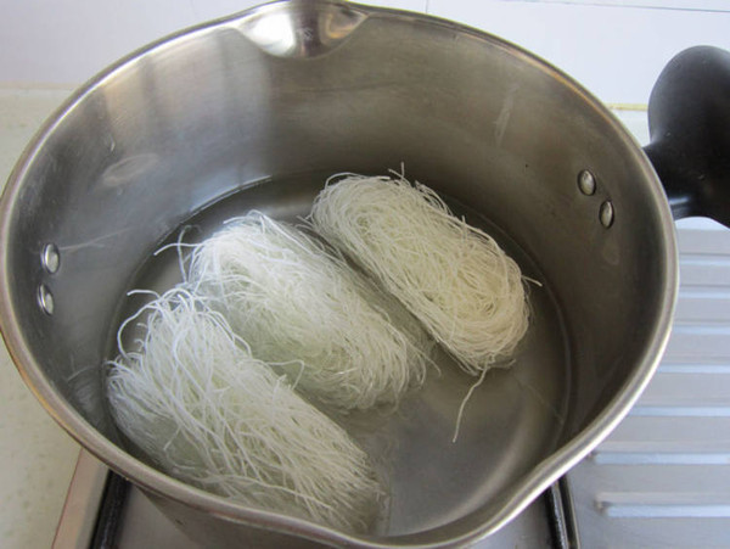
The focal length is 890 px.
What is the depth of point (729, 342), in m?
0.335
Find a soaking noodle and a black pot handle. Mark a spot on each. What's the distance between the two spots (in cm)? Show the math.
Soaking noodle: at (234, 420), depth ≈ 29.3 cm
Black pot handle: at (694, 133), depth ≈ 29.1 cm
Difference in the image plane ≈ 17.8 cm
Depth difference = 29.3 − 29.1 = 0.2 cm
Distance = √(difference in the image plane² + depth difference²) = √(17.8² + 0.2²) = 17.8 cm
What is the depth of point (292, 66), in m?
0.337
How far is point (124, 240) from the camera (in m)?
0.343
